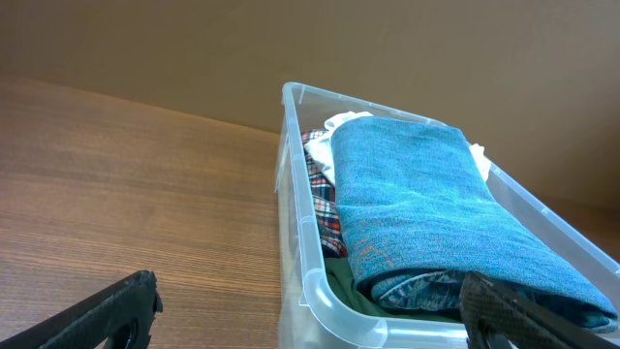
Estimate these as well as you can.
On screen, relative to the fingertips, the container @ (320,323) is lower.
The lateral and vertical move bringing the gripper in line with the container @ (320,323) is 0.2 inches to the right and 1.9 inches down.
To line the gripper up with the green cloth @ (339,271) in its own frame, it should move 0.9 inches to the right and 4.1 inches down.
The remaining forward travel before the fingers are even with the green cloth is 4.6 inches.
